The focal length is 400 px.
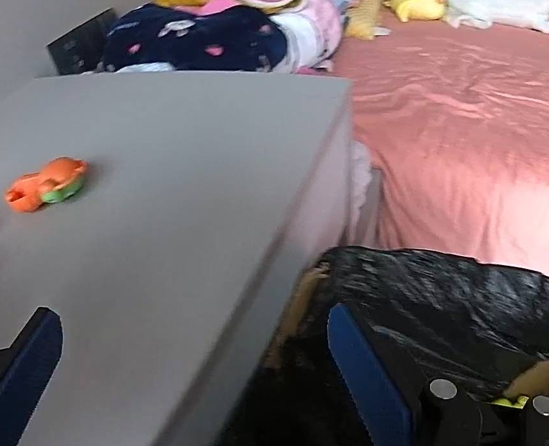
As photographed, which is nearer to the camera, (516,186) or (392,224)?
(516,186)

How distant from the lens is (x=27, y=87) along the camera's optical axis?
1.613ft

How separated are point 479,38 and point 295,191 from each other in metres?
1.185

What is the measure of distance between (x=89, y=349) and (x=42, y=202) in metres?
0.144

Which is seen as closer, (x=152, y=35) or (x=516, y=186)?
(x=152, y=35)

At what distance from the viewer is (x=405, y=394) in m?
0.080

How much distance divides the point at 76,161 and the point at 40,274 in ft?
0.309

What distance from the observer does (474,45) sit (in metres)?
1.021

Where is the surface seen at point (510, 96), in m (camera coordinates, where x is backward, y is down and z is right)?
(-0.817, -0.295, 0.603)

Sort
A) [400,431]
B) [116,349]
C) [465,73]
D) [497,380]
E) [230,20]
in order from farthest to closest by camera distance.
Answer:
[465,73]
[230,20]
[497,380]
[116,349]
[400,431]

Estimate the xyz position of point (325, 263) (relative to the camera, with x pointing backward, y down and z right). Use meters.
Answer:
(-0.322, 0.033, 0.043)

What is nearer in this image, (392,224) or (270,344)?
(270,344)

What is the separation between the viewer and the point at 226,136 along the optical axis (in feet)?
1.014

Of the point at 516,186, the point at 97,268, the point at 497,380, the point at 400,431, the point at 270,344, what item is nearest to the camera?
the point at 400,431

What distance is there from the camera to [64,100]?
42.0 centimetres

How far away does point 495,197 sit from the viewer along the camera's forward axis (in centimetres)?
67.9

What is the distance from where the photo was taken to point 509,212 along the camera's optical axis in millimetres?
677

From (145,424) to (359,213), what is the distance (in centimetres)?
56.0

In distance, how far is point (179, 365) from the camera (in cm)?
17.9

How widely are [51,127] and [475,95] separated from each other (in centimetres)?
88.6

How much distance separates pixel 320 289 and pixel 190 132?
170 millimetres

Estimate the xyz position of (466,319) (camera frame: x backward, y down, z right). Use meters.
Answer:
(-0.307, 0.083, 0.170)

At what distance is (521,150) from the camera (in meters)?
0.687
